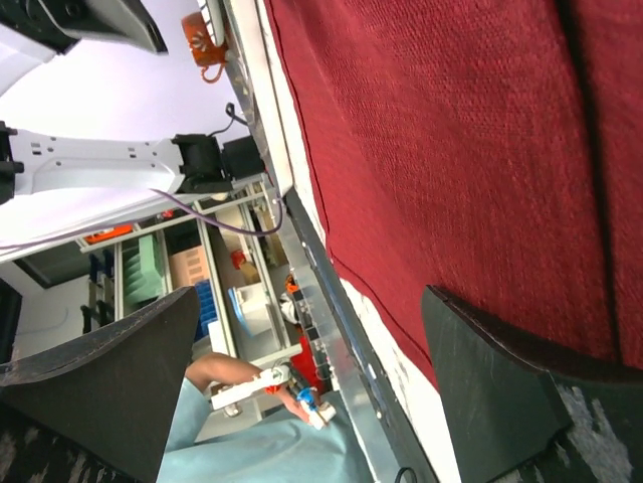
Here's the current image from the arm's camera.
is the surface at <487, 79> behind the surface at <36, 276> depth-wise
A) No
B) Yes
A

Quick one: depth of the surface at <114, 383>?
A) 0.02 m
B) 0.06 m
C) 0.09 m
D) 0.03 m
C

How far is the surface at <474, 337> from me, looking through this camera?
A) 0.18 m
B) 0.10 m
B

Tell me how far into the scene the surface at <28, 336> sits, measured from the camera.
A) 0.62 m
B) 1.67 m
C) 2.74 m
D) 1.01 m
C

